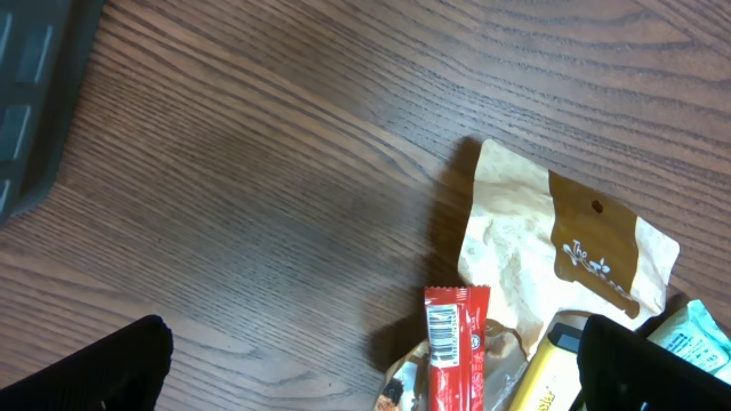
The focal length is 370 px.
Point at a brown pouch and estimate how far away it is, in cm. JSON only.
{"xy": [564, 252], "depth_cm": 18.4}
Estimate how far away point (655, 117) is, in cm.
21.4
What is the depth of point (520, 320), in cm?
19.0
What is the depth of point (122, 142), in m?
0.209
